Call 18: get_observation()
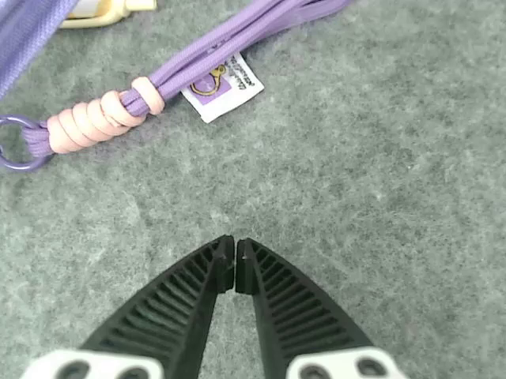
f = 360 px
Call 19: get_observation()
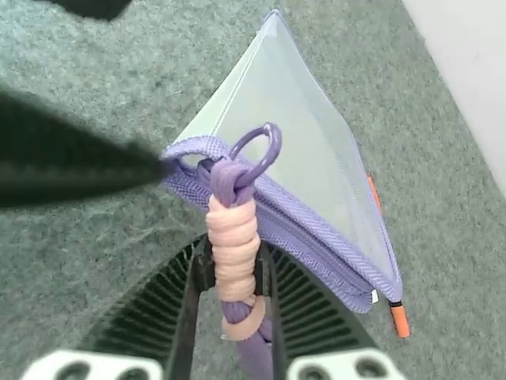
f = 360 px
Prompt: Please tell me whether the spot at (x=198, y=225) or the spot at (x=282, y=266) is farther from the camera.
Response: The spot at (x=198, y=225).

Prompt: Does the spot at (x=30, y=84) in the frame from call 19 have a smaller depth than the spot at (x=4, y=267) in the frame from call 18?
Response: No.

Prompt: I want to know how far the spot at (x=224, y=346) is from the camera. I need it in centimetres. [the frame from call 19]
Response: 24.3 cm.

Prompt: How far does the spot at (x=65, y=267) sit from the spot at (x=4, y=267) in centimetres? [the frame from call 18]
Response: 2.4 cm.

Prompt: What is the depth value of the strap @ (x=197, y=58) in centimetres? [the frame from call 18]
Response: 14.1 cm.

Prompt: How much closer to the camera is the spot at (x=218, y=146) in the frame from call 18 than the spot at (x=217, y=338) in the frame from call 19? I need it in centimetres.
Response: 9.5 cm.

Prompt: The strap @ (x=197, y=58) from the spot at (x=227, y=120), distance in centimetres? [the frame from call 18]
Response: 2.6 cm.

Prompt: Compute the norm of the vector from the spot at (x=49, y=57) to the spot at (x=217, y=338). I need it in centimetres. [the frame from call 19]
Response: 22.1 cm.

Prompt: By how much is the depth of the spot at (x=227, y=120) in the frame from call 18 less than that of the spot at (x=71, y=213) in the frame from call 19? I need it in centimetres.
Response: 7.4 cm.

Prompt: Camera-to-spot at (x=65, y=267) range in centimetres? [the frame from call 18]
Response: 14.1 cm.

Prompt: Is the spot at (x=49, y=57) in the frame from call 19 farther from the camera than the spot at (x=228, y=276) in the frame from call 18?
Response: Yes.

